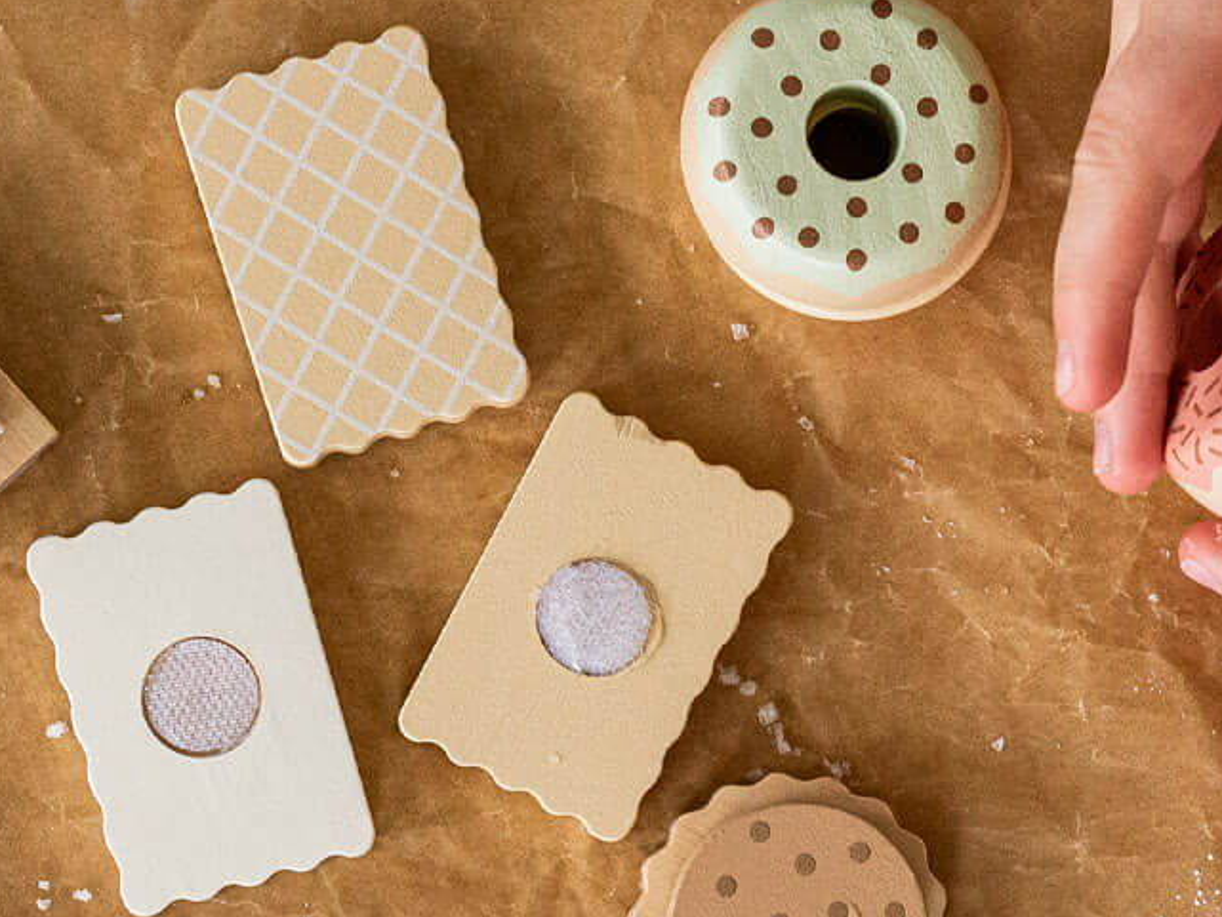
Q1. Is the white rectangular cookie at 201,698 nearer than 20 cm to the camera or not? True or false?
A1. False

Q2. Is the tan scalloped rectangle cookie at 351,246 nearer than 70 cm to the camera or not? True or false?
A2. True

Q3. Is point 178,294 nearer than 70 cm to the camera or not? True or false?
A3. True

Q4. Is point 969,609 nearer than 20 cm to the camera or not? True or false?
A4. False

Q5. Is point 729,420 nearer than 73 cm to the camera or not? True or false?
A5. True

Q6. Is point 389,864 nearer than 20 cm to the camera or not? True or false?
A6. False

